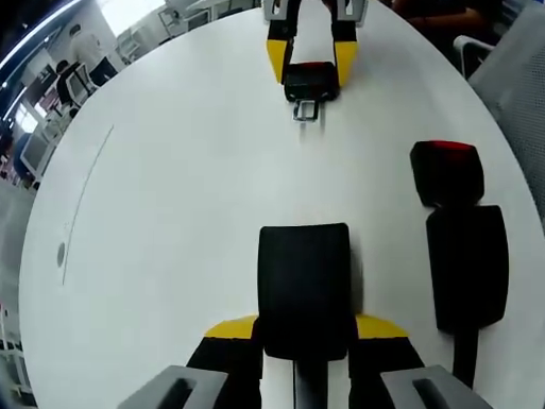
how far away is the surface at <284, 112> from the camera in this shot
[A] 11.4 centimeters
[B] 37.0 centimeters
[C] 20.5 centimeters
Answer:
[C]
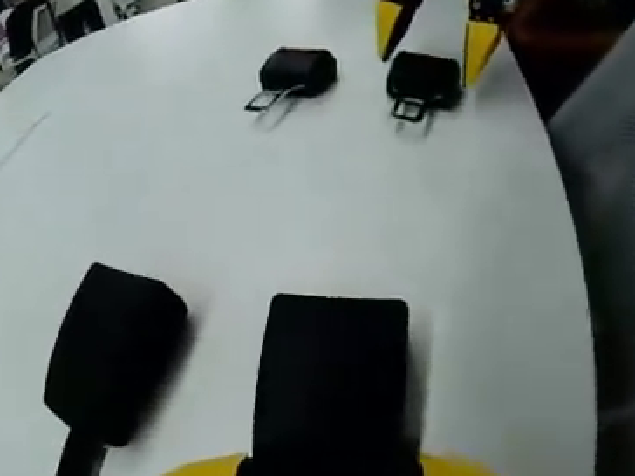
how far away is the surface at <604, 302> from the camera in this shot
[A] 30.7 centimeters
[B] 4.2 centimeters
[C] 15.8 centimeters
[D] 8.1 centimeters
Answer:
[C]
